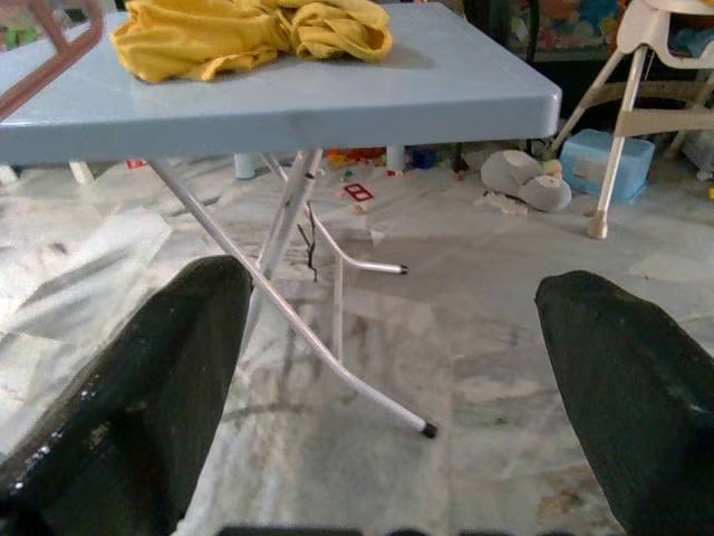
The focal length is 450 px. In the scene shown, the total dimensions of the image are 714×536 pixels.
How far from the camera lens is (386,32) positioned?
1.734ft

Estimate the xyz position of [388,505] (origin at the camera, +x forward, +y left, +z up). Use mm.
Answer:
(855, -61, -449)

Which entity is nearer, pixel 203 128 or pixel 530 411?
pixel 203 128

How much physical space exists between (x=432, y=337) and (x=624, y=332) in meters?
1.135

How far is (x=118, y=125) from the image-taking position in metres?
0.443

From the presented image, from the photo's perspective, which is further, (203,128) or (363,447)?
(363,447)

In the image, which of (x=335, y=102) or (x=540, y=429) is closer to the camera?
(x=335, y=102)

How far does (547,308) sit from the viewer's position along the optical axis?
101 mm

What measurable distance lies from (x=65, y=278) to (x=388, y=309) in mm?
1072

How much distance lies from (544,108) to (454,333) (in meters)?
0.822

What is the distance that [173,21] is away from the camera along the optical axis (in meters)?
0.533

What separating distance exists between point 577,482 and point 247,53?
927 millimetres

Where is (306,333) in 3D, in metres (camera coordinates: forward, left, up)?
(0.873, 0.095, -0.130)

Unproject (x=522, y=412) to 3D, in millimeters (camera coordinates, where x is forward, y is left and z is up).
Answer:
(993, -362, -320)

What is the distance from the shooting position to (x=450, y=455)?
926 millimetres

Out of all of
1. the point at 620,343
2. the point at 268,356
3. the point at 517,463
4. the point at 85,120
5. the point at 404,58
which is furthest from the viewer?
the point at 268,356

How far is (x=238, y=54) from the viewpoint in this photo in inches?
21.82

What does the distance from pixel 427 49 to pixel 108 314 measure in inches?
46.67

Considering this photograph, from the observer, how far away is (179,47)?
524mm

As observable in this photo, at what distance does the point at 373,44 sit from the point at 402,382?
758mm

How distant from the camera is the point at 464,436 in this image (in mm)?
956

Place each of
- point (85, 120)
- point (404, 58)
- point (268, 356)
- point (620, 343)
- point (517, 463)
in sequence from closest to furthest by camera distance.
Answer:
1. point (620, 343)
2. point (85, 120)
3. point (404, 58)
4. point (517, 463)
5. point (268, 356)

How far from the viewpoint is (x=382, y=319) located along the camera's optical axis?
4.092 ft
